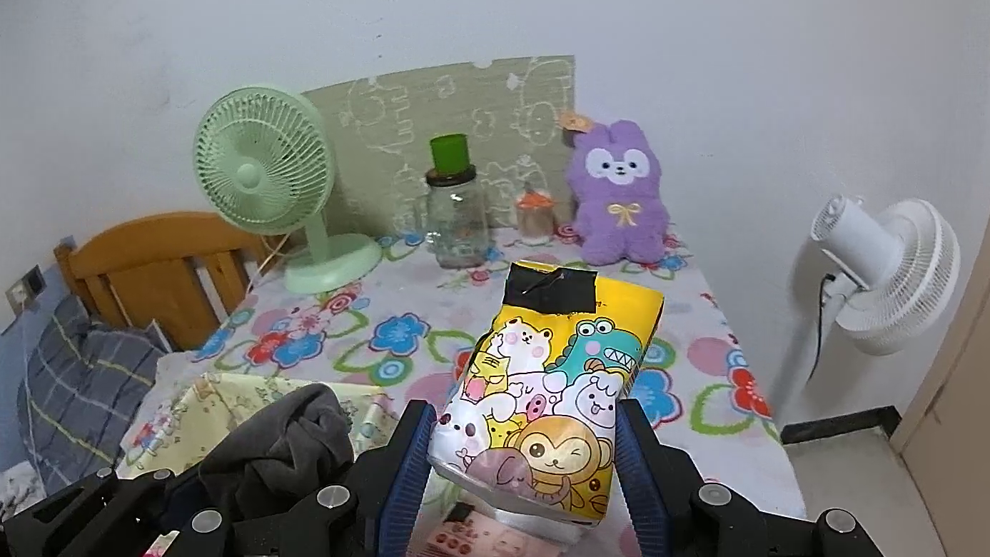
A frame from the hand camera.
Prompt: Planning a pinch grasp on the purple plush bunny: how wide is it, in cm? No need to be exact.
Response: 12

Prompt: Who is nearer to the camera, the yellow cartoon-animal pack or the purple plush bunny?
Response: yellow cartoon-animal pack

